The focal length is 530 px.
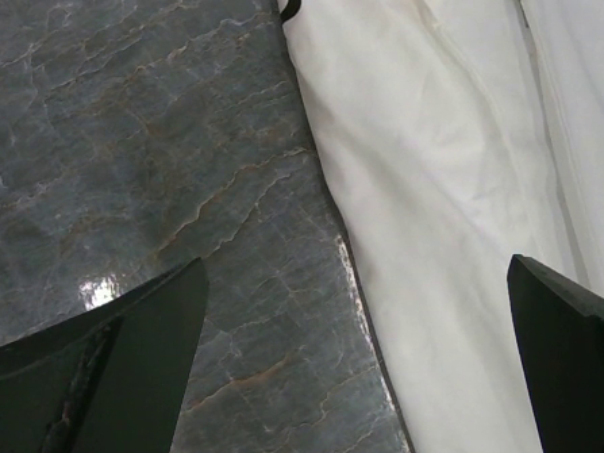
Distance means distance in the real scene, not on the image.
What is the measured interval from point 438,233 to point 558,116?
0.123 m

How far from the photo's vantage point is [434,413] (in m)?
0.321

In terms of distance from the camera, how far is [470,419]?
1.067 feet

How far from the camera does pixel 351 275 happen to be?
0.318m

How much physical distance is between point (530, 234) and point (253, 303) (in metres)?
0.185

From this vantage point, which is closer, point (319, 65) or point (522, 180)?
point (319, 65)

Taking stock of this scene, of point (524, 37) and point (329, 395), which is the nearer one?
point (329, 395)

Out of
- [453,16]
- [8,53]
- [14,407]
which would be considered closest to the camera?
[14,407]

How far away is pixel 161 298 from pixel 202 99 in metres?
0.202

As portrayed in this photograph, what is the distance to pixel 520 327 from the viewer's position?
5.26 inches

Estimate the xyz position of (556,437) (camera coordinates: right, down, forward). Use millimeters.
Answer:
(55, 46, 110)

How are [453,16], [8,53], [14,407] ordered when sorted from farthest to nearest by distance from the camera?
[453,16], [8,53], [14,407]

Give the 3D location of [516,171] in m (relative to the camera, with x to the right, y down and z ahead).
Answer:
(0.142, -0.037, 0.336)

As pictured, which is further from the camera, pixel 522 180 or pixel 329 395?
pixel 522 180

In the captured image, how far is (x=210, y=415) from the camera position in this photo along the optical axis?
0.300 meters

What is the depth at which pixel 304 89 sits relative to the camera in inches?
12.04

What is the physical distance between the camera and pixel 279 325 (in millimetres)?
309

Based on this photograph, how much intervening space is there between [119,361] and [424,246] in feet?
0.793

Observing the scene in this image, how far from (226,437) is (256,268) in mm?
94

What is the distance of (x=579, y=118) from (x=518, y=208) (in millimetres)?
82

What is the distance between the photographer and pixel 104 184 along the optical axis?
0.291 meters

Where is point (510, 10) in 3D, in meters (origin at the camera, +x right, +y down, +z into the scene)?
(0.139, -0.145, 0.334)

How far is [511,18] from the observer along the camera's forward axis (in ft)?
1.098
